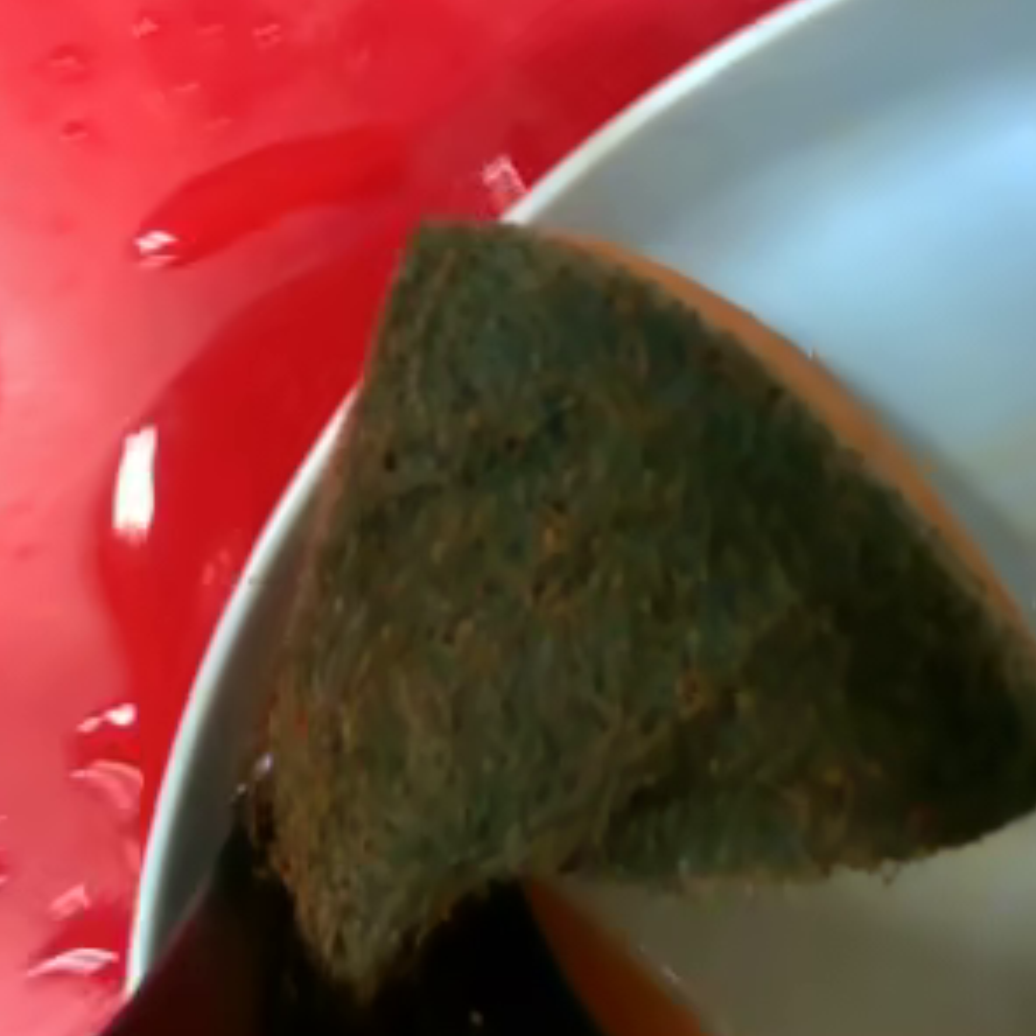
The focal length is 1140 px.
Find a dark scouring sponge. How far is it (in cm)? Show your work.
Pixel: (663, 663)
Edge pixels: (537, 235), (694, 877)
Apparent size = √((694 - 537)² + (877 - 235)²) = 661 px
Physical size ≈ 4.8 cm
Distance = focal length · physical size / apparent size = 1140 · 4.8 / 661 = 8.3 cm
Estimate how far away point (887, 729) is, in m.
0.08
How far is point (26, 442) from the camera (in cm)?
10.6
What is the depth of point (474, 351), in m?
0.08
